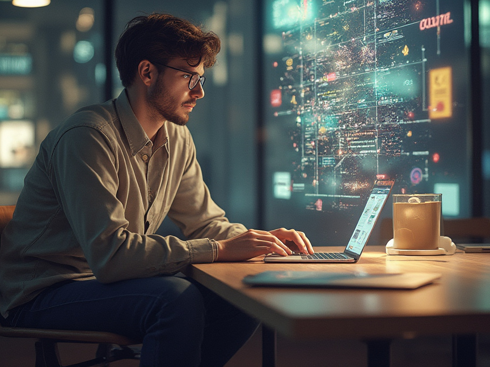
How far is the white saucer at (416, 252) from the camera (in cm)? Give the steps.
Endpoints: (385, 250), (446, 252)
Actual size ≈ 16.9 cm
Size in pixels = √((446 − 385)² + (252 − 250)²) = 61 px
Focal length ≈ 580 px
Distance = focal length × actual size ÷ size in pixels = 580 × 16.9 ÷ 61 = 160.7 cm
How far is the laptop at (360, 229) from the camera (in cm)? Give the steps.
Endpoints: (271, 262), (392, 179)
Actual size ≈ 39.0 cm
Size in pixels = √((392 − 271)² + (262 − 179)²) = 147 px
Distance = focal length × actual size ÷ size in pixels = 580 × 39.0 ÷ 147 = 153.9 cm
